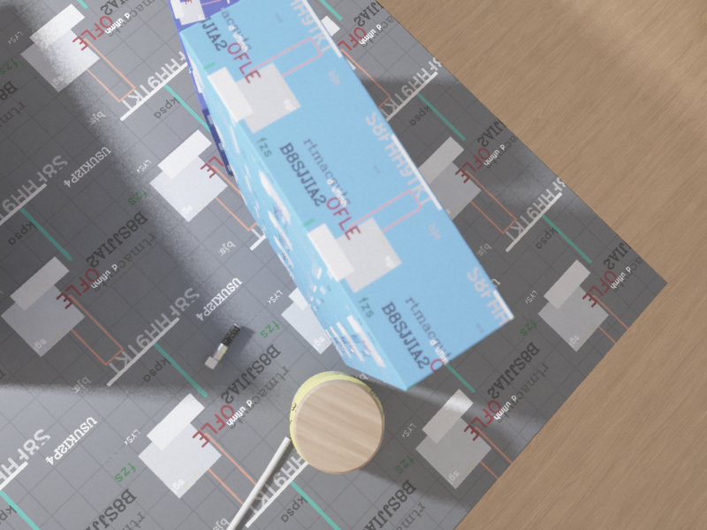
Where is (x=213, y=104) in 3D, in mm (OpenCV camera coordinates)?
(-71, -81, 288)

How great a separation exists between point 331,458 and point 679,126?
1.321 m

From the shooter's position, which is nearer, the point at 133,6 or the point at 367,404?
the point at 367,404

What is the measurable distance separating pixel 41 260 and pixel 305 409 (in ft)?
0.944

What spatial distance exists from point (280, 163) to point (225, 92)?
3.9 cm

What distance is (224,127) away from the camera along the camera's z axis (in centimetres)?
30.1

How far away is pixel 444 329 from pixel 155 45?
46.4 cm

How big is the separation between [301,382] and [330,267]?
0.312 metres

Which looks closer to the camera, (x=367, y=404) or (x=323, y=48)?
(x=323, y=48)

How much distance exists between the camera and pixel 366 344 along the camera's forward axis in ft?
0.898

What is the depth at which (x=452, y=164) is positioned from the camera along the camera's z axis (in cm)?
57.2

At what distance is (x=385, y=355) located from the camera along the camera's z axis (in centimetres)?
23.5

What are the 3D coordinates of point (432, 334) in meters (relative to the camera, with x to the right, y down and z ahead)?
(0.033, 0.029, 0.238)

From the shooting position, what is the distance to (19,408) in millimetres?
502

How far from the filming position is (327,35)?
0.828 feet

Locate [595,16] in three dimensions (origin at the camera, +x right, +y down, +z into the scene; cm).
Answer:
(58.9, -60.6, 138.8)

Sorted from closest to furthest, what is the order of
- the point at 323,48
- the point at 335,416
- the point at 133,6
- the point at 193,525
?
1. the point at 323,48
2. the point at 335,416
3. the point at 193,525
4. the point at 133,6

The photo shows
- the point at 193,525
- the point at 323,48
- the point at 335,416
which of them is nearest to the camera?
the point at 323,48

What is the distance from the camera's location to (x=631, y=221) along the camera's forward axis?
1.323 metres

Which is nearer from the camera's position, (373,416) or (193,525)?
(373,416)

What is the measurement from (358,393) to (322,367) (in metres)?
0.099

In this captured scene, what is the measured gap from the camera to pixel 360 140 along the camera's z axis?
0.247m

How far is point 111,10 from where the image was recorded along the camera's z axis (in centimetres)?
56.0
